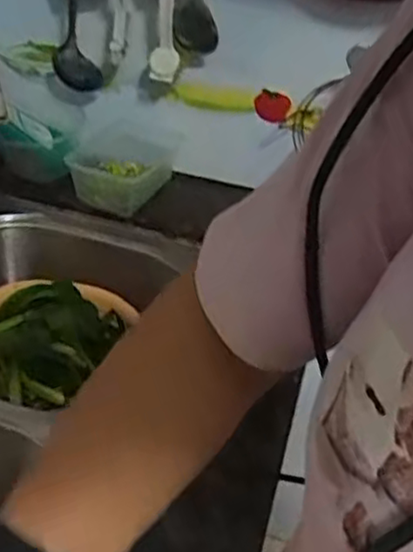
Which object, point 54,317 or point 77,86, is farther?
point 77,86

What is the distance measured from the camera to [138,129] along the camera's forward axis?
1091 mm

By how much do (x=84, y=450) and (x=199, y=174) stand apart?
0.77 meters

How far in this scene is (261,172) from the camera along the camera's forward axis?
3.513ft

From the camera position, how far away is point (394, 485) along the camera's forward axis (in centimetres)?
19.2

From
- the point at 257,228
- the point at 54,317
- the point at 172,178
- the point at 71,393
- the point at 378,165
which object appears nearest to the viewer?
the point at 378,165

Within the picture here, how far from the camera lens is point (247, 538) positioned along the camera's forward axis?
55.5 centimetres

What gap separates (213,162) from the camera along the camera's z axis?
1069mm

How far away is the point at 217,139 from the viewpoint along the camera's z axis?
108.1 centimetres

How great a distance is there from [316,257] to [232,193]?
759mm

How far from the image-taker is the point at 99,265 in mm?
1059

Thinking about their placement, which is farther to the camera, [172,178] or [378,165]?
[172,178]

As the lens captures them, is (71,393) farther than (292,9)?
No

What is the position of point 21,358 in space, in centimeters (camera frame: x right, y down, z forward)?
(-21.5, 9.6, 79.4)

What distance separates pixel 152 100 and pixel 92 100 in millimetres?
101

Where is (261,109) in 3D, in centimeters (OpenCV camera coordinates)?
(8.6, -26.0, 106.5)

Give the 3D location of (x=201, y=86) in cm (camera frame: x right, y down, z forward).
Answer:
(-0.8, -30.3, 108.6)

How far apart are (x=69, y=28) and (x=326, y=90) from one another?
0.40 meters

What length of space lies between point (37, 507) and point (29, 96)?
2.775ft

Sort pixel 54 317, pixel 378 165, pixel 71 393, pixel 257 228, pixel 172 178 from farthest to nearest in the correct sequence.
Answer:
1. pixel 172 178
2. pixel 54 317
3. pixel 71 393
4. pixel 257 228
5. pixel 378 165

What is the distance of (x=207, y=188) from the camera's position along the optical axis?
1.04m

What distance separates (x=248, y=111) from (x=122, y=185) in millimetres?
276

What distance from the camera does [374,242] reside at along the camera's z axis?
0.888 ft
